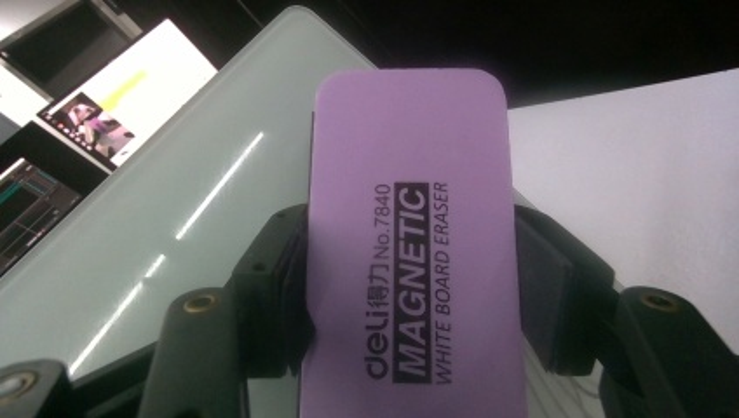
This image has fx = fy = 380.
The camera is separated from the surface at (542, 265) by 7 cm.
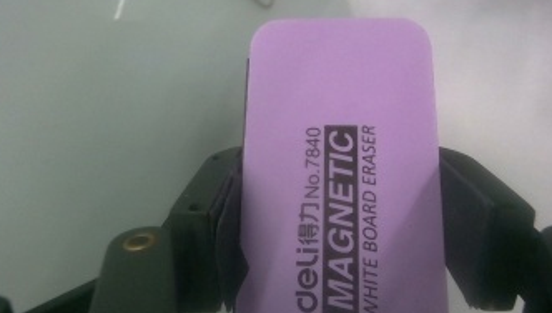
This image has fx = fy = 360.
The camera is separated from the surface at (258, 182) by 8 cm.
